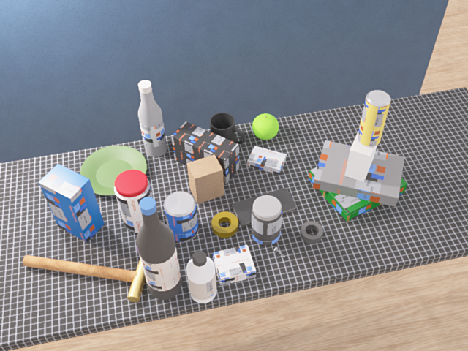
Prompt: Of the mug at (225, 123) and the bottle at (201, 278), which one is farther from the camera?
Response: the mug

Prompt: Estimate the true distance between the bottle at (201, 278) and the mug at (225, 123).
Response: 0.53 m

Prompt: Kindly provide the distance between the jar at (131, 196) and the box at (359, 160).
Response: 0.54 m

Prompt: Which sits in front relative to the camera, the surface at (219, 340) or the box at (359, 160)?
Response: the box at (359, 160)

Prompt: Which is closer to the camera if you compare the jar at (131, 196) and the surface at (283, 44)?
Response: the jar at (131, 196)

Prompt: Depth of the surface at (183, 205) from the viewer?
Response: 1.25 m

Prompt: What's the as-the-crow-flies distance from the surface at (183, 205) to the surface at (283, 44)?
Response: 0.69 m

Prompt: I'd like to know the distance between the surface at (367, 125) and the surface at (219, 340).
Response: 1.14 m

